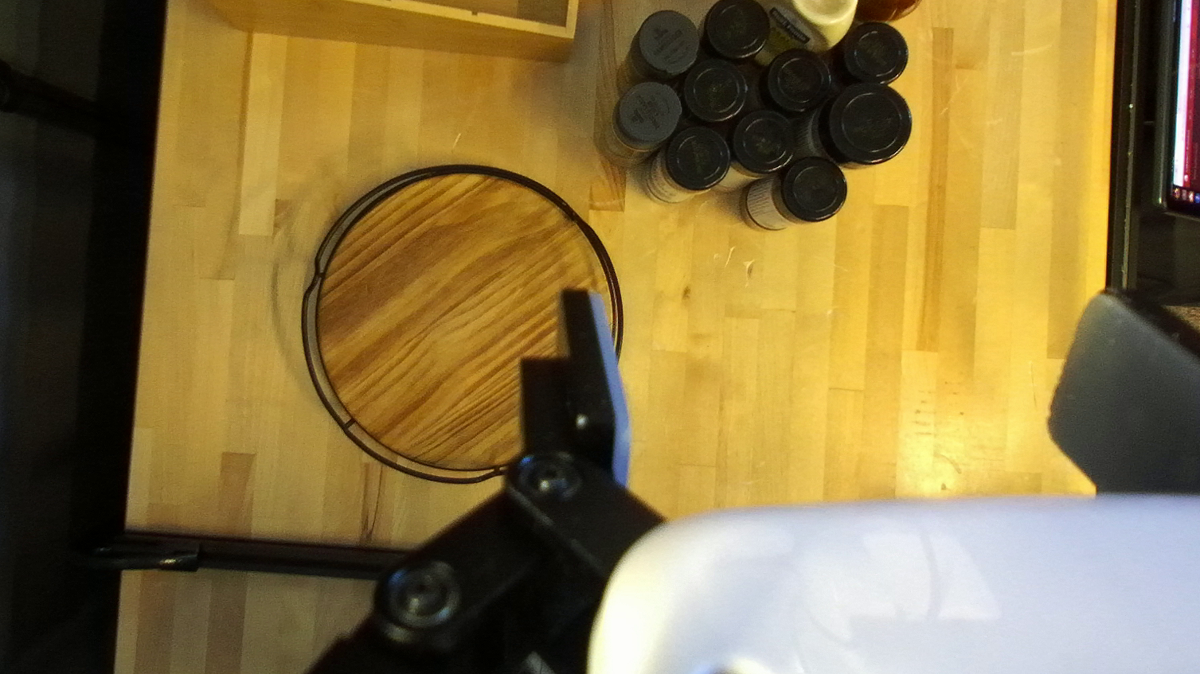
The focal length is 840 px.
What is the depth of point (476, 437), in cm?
64.5
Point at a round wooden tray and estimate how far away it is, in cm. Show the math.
Pixel: (450, 257)
Endpoints: (341, 426), (559, 198)
Size in the image = √((559 − 341)² + (426 − 198)²) = 315 px
Real size ≈ 24.4 cm
Depth = focal length × real size / size in the image = 840 × 24.4 / 315 = 65.1 cm
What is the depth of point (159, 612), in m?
0.669
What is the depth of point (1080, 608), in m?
0.070
